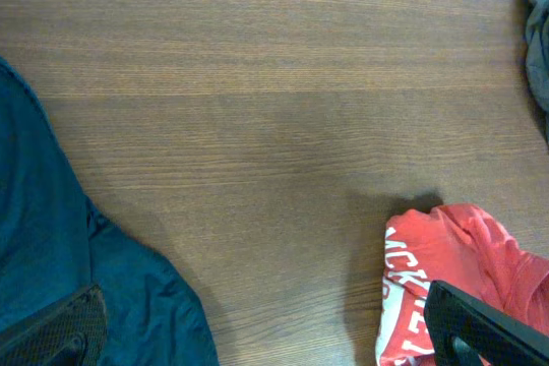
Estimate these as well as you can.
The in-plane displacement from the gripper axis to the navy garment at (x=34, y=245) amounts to 21 cm to the left and 11 cm down.
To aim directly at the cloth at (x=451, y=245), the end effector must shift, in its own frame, down.
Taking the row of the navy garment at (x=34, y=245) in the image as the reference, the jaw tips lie below it.
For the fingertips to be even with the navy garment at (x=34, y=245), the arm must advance 17 cm.
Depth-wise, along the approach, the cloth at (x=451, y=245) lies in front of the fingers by 22 cm.
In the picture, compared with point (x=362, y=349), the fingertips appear higher.
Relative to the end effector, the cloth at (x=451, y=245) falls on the right.
